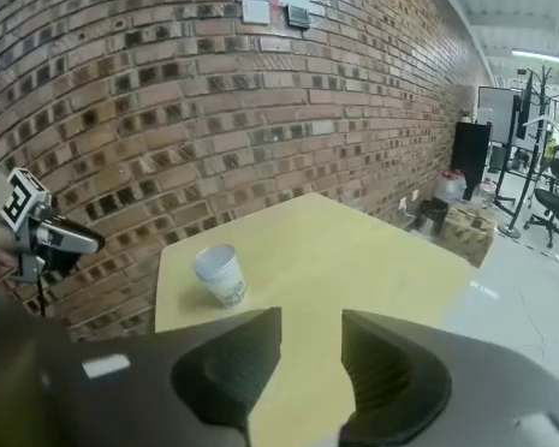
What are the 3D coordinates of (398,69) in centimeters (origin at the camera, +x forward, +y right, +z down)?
(70.2, 64.1, -89.8)

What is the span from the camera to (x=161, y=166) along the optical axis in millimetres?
486

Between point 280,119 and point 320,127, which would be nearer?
point 280,119

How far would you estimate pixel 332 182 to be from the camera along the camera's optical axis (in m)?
0.80

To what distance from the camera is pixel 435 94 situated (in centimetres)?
94.9

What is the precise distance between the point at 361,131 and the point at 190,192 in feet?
2.57

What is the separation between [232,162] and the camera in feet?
1.90

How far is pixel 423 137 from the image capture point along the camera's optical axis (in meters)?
1.06

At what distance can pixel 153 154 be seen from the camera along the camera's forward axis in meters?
0.46

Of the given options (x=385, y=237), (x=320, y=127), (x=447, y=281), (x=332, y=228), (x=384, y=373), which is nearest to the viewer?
(x=384, y=373)

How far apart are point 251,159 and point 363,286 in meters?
0.51

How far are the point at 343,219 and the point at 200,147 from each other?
1.586ft

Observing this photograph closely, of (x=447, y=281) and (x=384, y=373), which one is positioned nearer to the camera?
(x=384, y=373)

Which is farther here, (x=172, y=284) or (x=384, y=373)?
(x=172, y=284)

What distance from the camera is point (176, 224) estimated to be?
0.57 metres

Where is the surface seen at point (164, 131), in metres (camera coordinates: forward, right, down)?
(0.452, -0.333, -0.253)

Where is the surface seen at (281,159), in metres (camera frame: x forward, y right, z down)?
(0.650, 0.005, -0.237)

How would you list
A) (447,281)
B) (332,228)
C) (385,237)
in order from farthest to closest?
(332,228) > (385,237) > (447,281)

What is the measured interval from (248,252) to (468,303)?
0.49m

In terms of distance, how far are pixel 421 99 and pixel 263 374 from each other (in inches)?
62.93

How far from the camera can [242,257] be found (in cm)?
45.4

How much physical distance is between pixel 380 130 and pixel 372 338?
41.69 inches

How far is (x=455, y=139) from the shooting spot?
1.40 m
